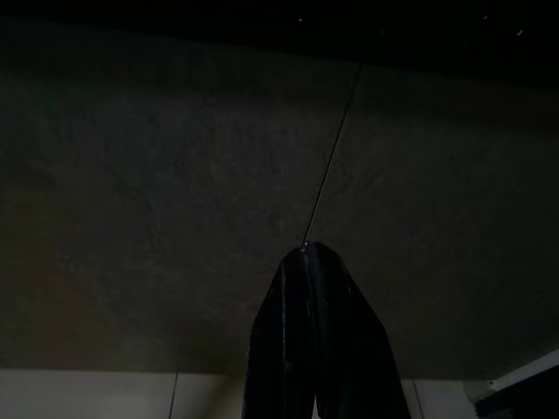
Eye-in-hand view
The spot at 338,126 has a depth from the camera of 29.5 centimetres.
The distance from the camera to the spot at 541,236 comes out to 42.1 centimetres.
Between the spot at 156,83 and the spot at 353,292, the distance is 23.9 centimetres.
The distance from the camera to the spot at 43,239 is 40.7 centimetres.
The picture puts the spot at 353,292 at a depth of 8.2 centimetres.
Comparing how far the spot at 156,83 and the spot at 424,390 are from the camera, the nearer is the spot at 156,83.
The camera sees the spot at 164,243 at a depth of 41.4 centimetres.
